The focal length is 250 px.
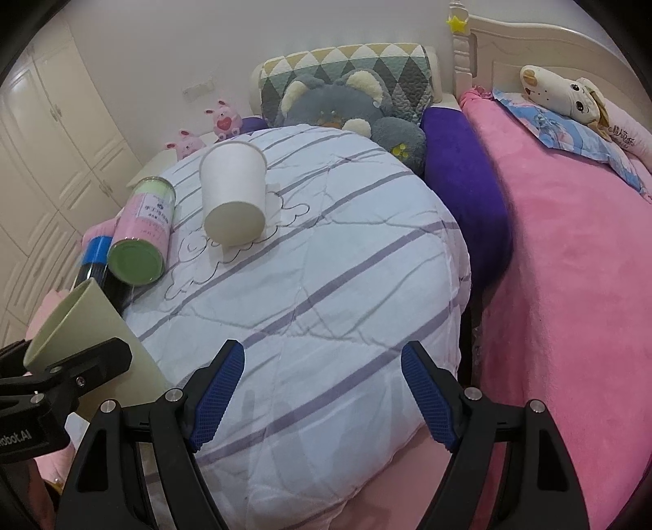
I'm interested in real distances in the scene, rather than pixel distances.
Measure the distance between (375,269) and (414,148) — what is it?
0.571 metres

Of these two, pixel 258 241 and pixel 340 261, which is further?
pixel 258 241

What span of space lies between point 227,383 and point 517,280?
47.6 centimetres

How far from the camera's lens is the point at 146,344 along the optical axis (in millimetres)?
180

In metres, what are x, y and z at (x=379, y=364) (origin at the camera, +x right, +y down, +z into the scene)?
(0.033, 0.048, 0.134)

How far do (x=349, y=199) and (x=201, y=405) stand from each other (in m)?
0.195

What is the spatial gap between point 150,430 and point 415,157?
713 mm

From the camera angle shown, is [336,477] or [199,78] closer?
[336,477]

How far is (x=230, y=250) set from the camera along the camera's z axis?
213 mm

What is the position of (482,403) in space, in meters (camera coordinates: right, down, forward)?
(0.054, 0.042, 0.064)

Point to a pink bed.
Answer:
(570, 285)

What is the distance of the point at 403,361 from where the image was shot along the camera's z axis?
114 millimetres

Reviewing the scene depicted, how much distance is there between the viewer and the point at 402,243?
17.5 centimetres

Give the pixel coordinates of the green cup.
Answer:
(81, 326)

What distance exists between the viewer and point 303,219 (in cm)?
21.4

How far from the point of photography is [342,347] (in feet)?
0.472

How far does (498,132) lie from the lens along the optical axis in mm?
499

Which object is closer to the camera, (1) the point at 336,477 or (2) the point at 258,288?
(1) the point at 336,477

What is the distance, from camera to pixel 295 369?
142 millimetres
